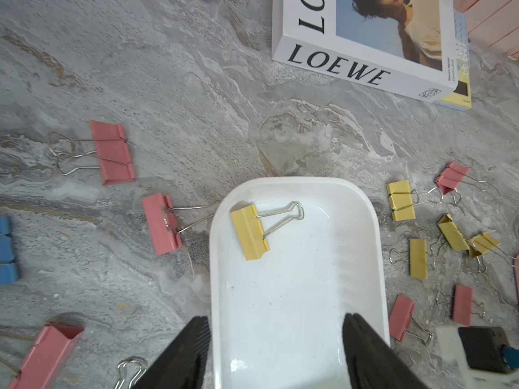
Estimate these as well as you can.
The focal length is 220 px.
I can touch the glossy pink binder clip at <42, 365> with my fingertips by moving 179 mm to the left, 94 mm down and 33 mm forward.
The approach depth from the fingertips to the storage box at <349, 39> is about 242 mm.
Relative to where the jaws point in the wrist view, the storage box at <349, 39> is 129 mm up.
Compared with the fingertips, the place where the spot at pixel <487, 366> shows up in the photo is lower.
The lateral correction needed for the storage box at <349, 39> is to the right.
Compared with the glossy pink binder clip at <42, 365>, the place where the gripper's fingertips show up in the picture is higher.
